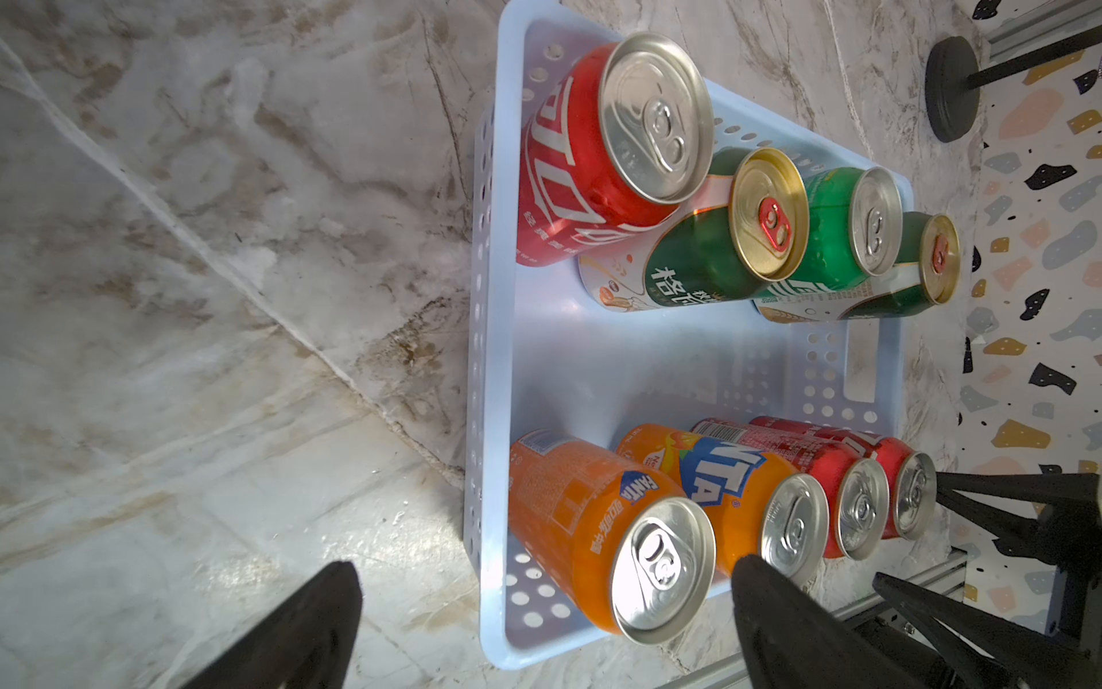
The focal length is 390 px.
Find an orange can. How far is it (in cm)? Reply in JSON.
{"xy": [606, 522], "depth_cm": 14.8}
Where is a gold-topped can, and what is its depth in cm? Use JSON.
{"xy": [729, 245], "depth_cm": 16.3}
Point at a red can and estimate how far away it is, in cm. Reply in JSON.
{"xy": [617, 135], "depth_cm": 13.3}
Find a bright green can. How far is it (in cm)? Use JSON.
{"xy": [855, 202], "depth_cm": 20.0}
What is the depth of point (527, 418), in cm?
24.4
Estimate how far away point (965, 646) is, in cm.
20.8
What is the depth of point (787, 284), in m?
0.235
